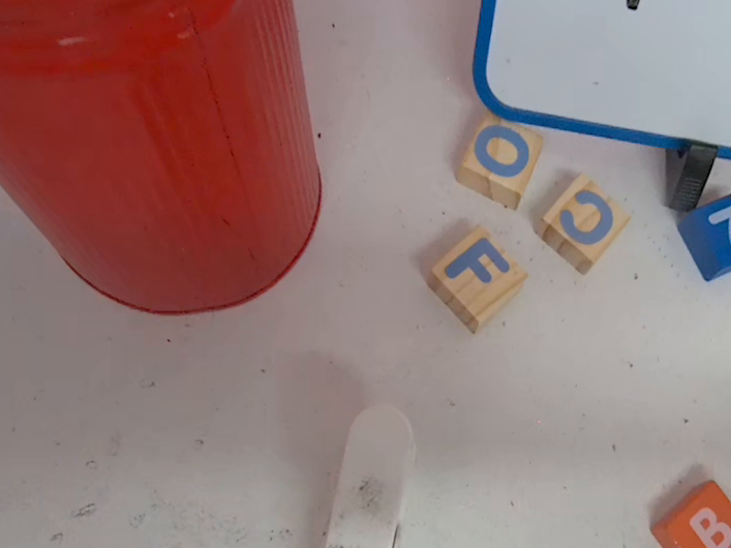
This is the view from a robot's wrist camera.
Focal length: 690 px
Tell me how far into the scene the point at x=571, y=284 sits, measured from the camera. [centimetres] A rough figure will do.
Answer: around 30 centimetres
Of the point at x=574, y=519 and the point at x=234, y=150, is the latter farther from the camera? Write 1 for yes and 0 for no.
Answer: 0
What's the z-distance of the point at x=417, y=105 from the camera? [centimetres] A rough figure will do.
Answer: around 33 centimetres
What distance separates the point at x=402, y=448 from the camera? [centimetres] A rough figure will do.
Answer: around 23 centimetres
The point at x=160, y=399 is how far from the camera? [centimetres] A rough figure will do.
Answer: around 28 centimetres
